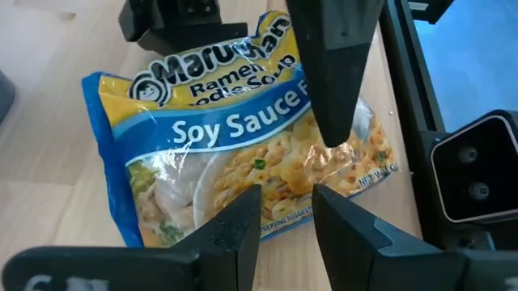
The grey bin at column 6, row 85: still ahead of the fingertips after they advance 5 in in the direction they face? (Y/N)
N

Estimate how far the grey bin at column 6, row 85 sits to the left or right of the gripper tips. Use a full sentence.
Lining my fingers up with the grey bin at column 6, row 85 takes a sideways move of 162 mm to the left.

